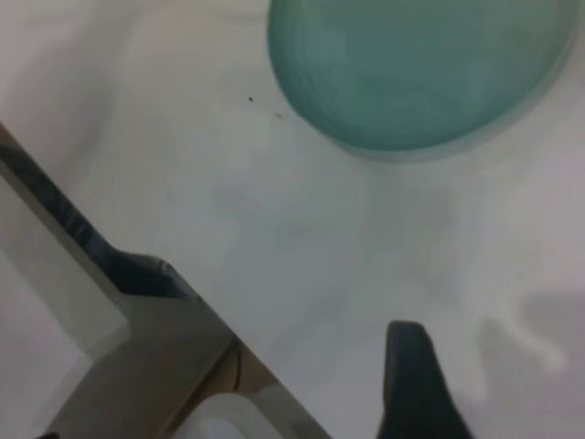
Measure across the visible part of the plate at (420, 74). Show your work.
Actual size ≈ 17.2 cm
Edge pixels: (277, 80), (552, 80)
Apparent size = 552 - 277 = 275 px
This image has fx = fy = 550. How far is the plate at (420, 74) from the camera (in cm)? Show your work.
Distance from the camera = focal length × actual size / apparent size = 550 × 17.2 / 275 = 34.4 cm
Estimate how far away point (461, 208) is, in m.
0.345
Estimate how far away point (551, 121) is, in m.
0.334
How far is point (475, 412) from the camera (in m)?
0.319
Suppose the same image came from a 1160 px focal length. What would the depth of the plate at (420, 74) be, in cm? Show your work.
Distance from the camera = focal length × actual size / apparent size = 1160 × 17.2 / 275 = 72.6 cm
